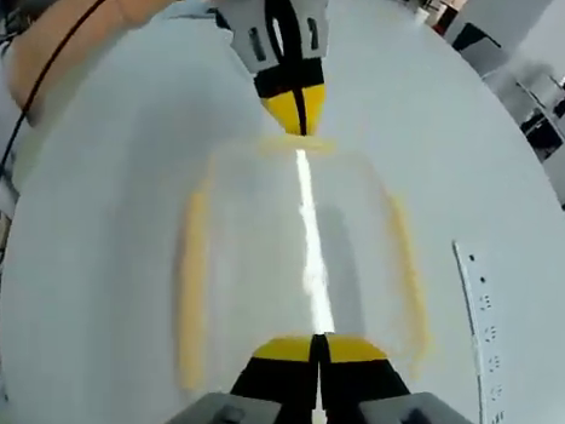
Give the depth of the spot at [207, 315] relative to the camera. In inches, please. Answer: 7.4 in or so.
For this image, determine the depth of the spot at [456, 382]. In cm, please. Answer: I'd estimate 17.9 cm.
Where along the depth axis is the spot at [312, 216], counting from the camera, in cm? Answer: I'd say 24.8 cm.
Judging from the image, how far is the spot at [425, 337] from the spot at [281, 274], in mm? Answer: Around 157 mm.
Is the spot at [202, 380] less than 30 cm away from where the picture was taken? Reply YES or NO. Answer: YES.
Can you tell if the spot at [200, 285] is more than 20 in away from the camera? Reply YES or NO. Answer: NO.
